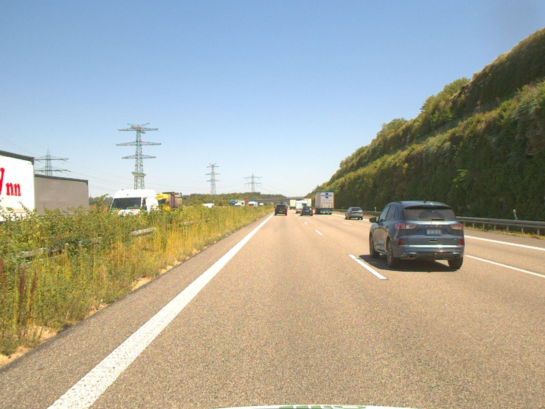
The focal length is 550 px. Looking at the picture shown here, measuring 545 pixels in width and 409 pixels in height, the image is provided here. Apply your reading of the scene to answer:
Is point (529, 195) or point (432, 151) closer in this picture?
point (529, 195)

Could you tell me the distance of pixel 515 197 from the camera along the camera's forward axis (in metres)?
38.2

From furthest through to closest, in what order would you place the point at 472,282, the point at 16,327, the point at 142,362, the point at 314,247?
the point at 314,247 → the point at 472,282 → the point at 16,327 → the point at 142,362

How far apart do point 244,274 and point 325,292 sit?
2966 millimetres

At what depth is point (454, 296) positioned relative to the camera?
9.28m

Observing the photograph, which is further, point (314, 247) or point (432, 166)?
point (432, 166)

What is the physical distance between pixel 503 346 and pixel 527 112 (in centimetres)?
3681

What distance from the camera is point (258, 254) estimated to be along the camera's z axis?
57.3 ft

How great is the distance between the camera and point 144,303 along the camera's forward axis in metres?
8.52

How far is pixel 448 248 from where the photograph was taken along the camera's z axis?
11.8 meters

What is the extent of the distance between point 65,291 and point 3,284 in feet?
4.08

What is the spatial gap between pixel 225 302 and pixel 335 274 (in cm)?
427

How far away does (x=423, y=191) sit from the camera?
6126 centimetres

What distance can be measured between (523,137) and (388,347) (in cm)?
3674

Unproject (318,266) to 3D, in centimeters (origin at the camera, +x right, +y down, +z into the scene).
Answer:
(117, 150, 1394)

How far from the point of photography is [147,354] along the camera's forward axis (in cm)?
567

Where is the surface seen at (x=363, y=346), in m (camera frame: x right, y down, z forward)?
(1.01, 1.49, 6.04)

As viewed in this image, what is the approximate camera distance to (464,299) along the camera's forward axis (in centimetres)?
904

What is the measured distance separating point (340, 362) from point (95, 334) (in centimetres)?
299

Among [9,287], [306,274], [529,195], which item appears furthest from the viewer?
[529,195]

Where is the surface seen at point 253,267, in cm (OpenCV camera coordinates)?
(-46, 149, 1370)

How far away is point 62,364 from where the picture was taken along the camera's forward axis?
5.37m

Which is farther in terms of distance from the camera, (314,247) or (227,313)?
(314,247)
